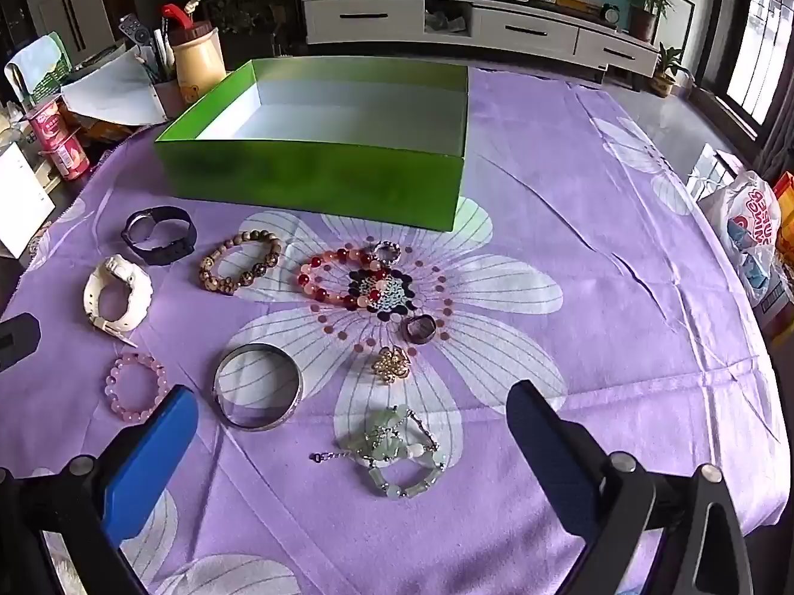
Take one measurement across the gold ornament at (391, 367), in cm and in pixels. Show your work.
Physical size: about 2.2 cm
Edges: (384, 381), (402, 349)
Apparent size = sqrt((402 - 384)^2 + (381 - 349)^2) = 37 px
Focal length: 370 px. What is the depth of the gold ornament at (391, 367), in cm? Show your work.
Depth = focal length * physical size / apparent size = 370 * 2.2 / 37 = 22.0 cm
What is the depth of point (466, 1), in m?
1.37
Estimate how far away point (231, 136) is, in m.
0.41
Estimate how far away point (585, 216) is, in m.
0.30
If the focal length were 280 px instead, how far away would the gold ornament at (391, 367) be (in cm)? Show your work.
Depth = focal length * physical size / apparent size = 280 * 2.2 / 37 = 16.6 cm
